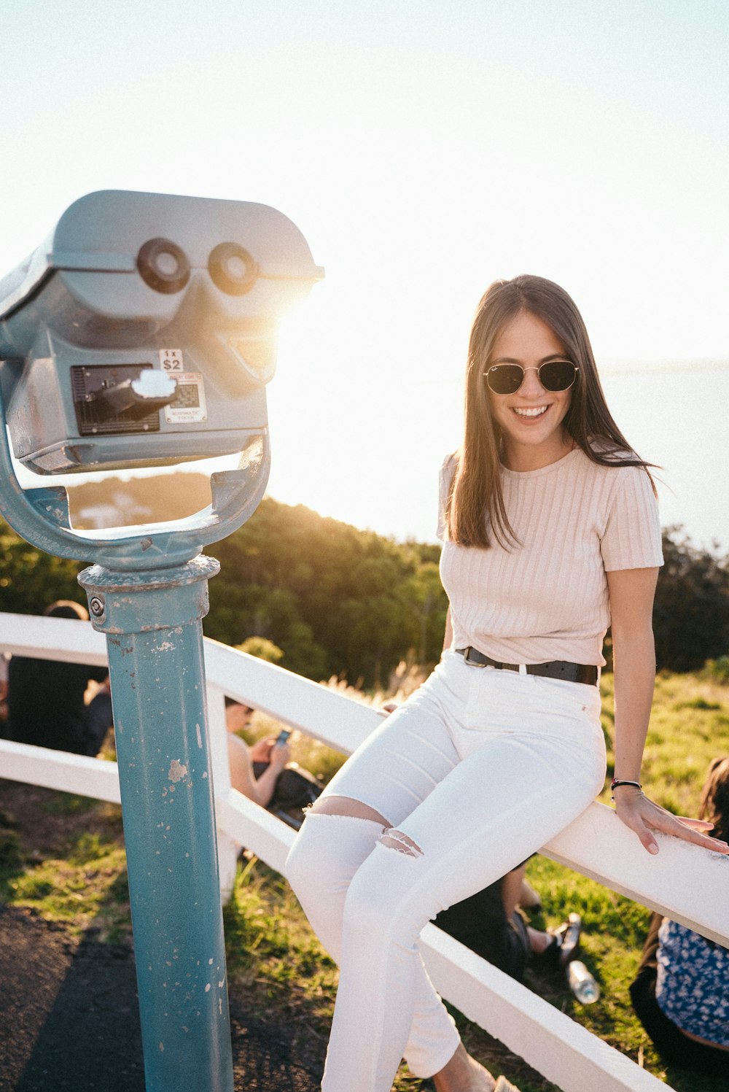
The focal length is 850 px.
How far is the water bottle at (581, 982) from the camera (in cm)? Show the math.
Endpoints: (570, 962), (593, 1003)
Physical size ≈ 13.8 cm
Size in pixels = √((593 − 570)² + (1003 − 962)²) = 47 px
Depth = focal length × physical size / size in pixels = 850 × 13.8 / 47 = 249.6 cm
